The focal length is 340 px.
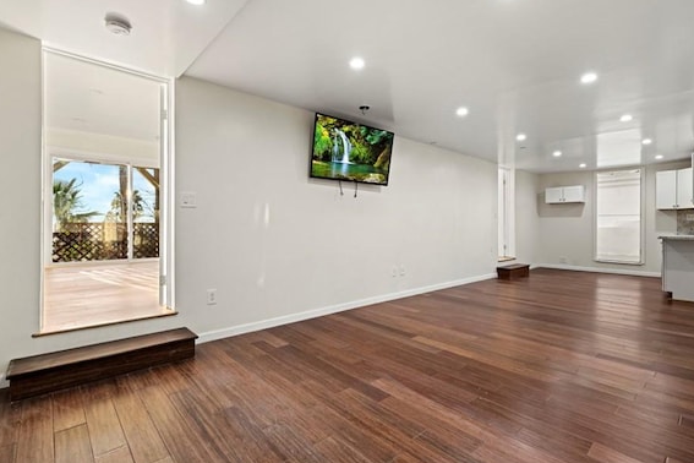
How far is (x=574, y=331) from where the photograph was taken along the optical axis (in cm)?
346

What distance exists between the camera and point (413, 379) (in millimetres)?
2451

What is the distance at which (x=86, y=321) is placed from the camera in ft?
9.99

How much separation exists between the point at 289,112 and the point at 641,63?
336cm

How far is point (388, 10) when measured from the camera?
2.11m

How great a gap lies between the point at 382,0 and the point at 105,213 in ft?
26.3

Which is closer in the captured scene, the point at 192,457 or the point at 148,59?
the point at 192,457

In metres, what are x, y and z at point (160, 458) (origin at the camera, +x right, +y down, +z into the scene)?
(-0.89, 1.10, 1.68)

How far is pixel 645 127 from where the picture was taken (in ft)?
14.5

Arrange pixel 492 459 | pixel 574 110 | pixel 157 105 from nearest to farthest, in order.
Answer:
pixel 492 459 → pixel 574 110 → pixel 157 105

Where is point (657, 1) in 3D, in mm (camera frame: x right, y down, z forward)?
(1873, -1382, 1915)

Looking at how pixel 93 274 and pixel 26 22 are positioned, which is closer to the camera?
pixel 26 22

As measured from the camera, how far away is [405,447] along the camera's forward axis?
170cm

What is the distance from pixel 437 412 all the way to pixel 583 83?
3246 mm

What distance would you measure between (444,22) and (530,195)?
25.0 feet

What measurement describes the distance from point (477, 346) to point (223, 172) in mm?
3007

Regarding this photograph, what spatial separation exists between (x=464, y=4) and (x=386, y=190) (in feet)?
9.91

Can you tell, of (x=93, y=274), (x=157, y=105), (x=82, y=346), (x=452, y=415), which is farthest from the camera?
(x=93, y=274)

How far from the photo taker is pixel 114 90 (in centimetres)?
420

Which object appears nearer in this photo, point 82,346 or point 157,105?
point 82,346

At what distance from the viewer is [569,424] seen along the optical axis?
1846mm

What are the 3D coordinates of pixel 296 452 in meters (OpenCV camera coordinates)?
(-0.25, 1.10, 1.69)

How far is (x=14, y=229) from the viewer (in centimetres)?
250
